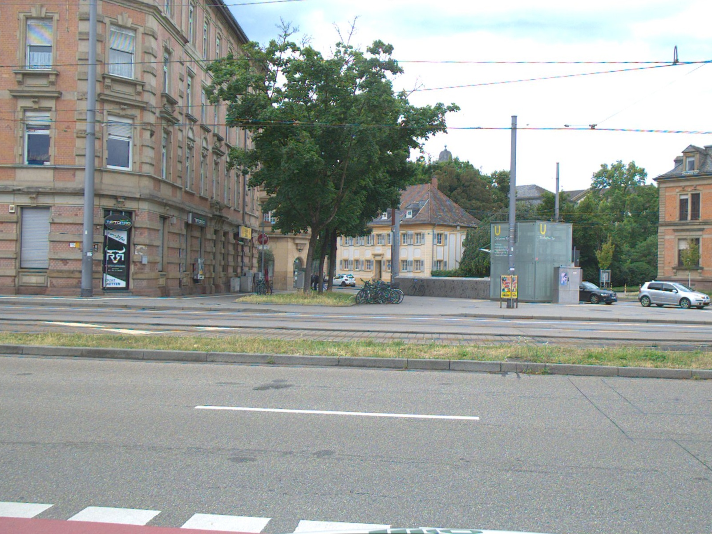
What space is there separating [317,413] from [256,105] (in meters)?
23.1

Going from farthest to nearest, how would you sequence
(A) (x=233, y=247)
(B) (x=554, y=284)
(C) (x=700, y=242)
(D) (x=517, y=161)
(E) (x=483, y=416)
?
(C) (x=700, y=242) > (A) (x=233, y=247) > (B) (x=554, y=284) > (D) (x=517, y=161) > (E) (x=483, y=416)

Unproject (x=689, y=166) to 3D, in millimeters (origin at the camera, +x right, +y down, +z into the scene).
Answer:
(32443, -9330, 68501)

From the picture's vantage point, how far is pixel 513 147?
28.8 m

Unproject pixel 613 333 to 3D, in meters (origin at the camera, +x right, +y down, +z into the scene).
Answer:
(6.40, 1.58, 17.62)

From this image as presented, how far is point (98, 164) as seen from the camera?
2908 cm

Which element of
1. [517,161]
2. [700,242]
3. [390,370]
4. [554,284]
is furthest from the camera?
[700,242]

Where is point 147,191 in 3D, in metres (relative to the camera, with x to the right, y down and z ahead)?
(-8.70, -3.02, 30.37)

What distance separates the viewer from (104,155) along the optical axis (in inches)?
1149

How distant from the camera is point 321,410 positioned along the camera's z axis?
24.3 feet

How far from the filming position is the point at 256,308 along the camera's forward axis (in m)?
25.9

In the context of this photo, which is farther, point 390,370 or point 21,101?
point 21,101

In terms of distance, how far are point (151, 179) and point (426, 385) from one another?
24315 mm

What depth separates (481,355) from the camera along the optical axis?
10.7 m

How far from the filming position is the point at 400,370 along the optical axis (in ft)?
32.9

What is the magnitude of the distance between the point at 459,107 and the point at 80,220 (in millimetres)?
16730

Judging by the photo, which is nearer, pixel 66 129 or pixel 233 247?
pixel 66 129

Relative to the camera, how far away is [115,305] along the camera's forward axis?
25.9m

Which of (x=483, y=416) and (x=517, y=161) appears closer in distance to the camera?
(x=483, y=416)

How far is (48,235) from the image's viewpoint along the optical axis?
29275 millimetres

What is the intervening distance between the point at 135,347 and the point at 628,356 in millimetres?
7723

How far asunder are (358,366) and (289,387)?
1806mm

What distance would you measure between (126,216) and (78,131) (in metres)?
4.00
